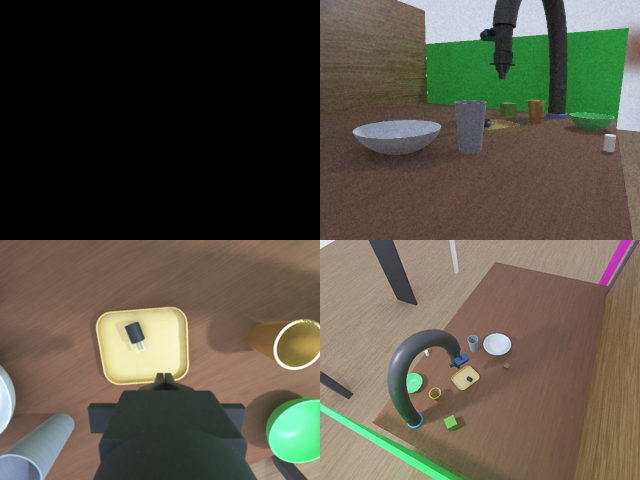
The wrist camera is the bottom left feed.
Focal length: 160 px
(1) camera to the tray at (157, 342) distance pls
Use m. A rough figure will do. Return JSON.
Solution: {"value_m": 0.29}
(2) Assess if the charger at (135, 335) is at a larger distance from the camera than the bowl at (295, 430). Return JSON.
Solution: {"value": false}
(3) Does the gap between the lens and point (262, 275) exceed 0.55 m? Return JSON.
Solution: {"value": false}
